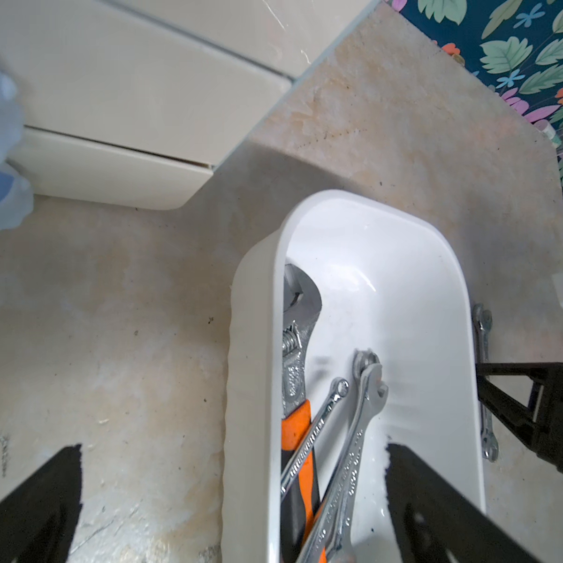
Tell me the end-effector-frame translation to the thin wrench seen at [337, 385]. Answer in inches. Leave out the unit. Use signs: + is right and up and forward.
+2.5, -2.4, +3.7
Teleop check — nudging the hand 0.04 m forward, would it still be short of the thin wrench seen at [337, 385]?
yes
